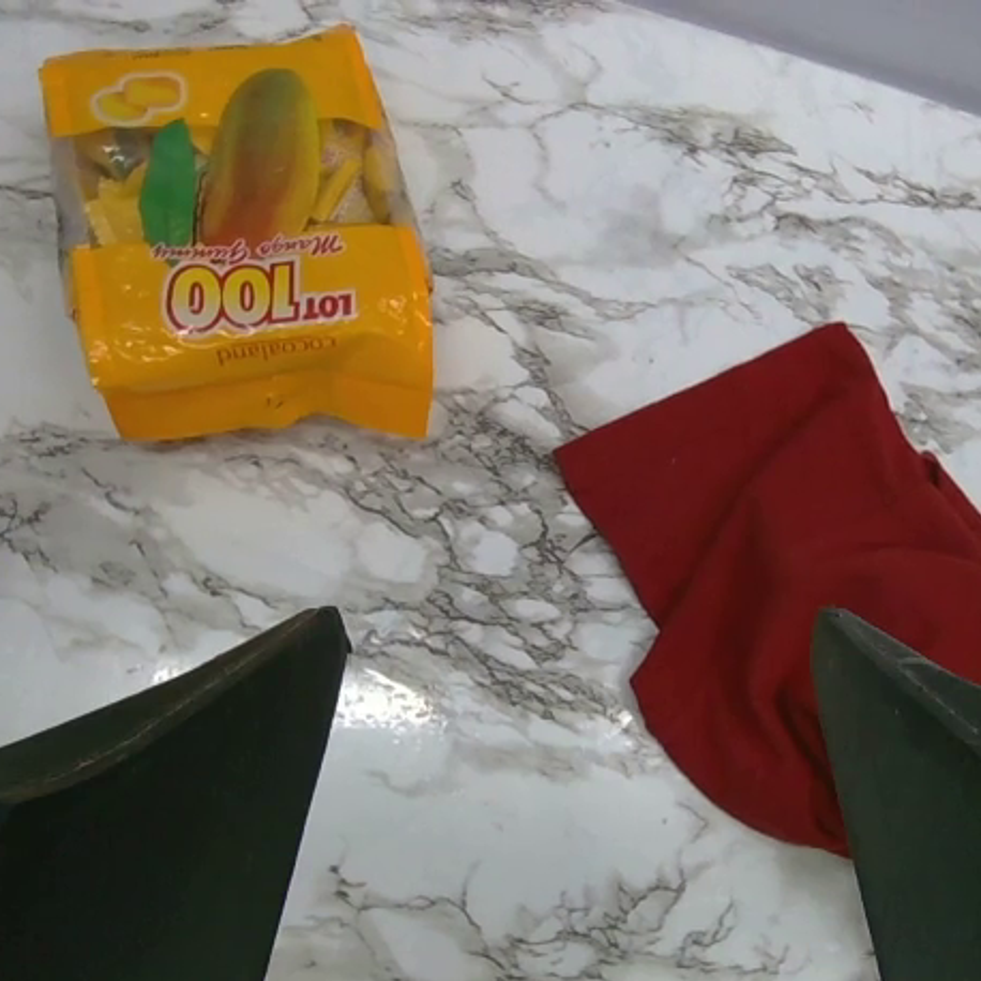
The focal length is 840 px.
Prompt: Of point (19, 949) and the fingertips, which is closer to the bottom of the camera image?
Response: Point (19, 949) is closer to the bottom edge than the fingertips.

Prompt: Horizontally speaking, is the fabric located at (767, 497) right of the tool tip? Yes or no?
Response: yes

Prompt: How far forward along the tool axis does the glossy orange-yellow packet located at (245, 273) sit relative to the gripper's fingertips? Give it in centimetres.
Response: 19.7 cm from the fingertips.

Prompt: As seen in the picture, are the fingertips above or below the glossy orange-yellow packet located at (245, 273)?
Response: The fingertips appear below the glossy orange-yellow packet located at (245, 273) in the picture.

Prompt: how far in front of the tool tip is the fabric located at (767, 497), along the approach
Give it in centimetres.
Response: That'd be 18.6 cm.

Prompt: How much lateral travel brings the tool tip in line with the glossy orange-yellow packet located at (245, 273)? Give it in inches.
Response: 5.2 in to the left or so.

